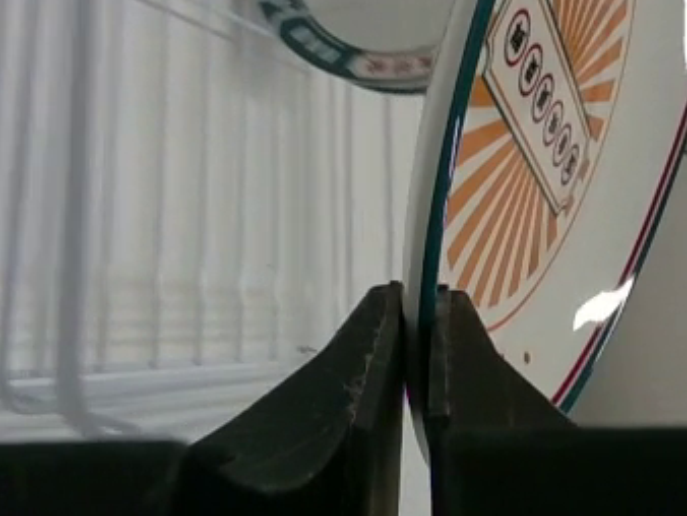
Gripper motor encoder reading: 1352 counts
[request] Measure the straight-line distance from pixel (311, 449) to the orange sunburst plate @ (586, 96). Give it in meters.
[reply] Around 0.16 m.
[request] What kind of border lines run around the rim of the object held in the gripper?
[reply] The rim has a dark teal line with a thinner red line just inside it.
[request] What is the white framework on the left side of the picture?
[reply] It looks like a white wire rack.
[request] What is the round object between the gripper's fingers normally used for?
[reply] Serving food
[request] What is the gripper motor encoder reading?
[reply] 1352 counts
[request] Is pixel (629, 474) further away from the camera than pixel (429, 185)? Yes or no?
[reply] No
